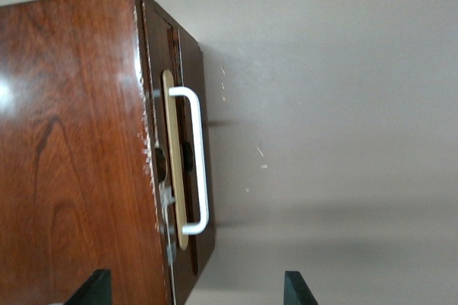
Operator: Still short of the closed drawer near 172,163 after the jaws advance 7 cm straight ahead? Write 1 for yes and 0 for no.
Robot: 1
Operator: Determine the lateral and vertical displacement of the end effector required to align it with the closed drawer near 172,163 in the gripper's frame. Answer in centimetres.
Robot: left 4.0; up 5.1
